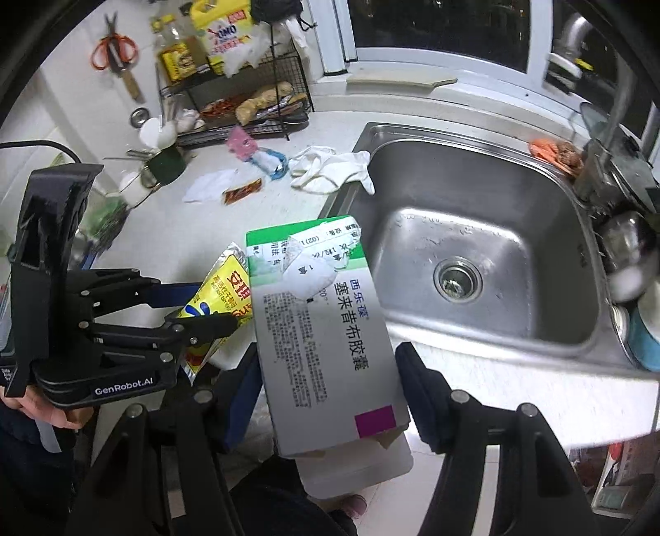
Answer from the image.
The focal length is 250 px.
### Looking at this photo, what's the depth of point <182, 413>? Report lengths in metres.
The camera is 0.060 metres from point <182, 413>.

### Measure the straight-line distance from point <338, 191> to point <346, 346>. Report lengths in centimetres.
The distance is about 26.8 centimetres.

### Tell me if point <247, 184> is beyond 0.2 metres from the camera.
yes

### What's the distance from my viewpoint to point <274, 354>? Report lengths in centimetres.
That's 9.2 centimetres.

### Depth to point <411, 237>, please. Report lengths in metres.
I'd estimate 0.491 metres.

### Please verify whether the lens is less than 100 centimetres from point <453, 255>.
yes

